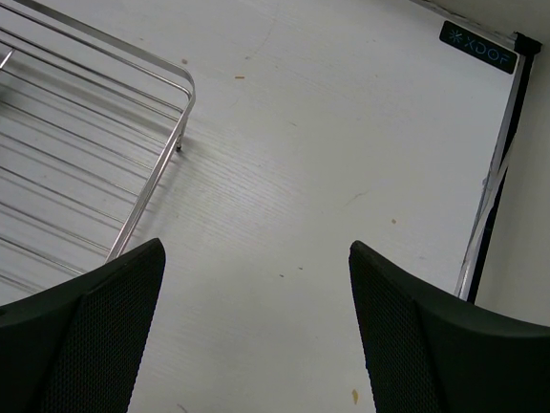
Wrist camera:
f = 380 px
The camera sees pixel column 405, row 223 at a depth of 433 millimetres.
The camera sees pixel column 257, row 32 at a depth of 453 millimetres.
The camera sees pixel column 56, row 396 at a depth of 74 millimetres.
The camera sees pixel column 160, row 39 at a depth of 434 millimetres.
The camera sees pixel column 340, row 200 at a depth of 427 millimetres.
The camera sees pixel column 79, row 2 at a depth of 429 millimetres.
